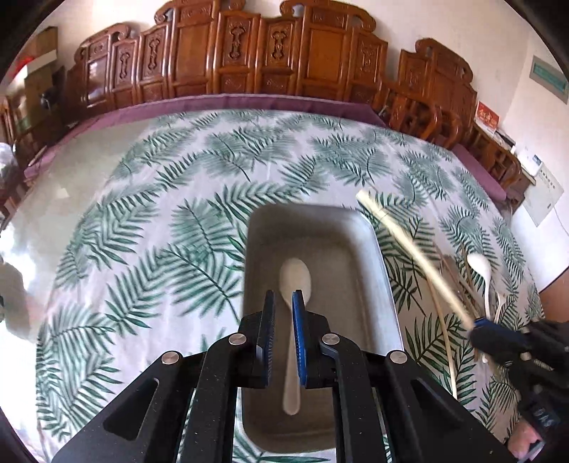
Operator: The surface at (x=356, y=400) — depth? Round it. Don't use digits.
Robot: Five centimetres.
Operator: The surface at (x=194, y=154) — depth? Round it. Don't use digits.
Robot: Thirty-four centimetres.
Operator: The surface at (x=137, y=300) — depth? Round it. Don't use digits.
Robot: Eighteen centimetres.
